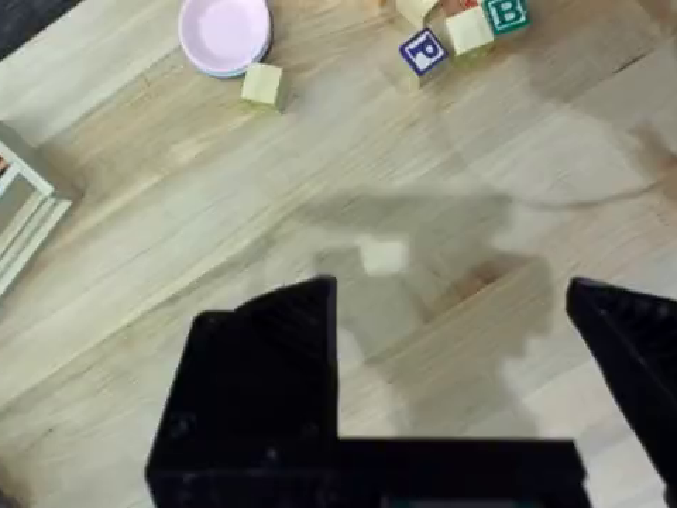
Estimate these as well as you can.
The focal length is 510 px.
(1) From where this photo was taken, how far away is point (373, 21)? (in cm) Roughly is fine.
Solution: 44
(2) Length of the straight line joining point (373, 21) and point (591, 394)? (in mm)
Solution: 358
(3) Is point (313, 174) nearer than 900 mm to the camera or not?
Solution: yes
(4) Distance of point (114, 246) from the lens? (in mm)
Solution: 466
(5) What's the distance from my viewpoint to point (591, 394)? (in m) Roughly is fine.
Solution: 0.41
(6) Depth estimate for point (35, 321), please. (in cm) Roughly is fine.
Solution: 47
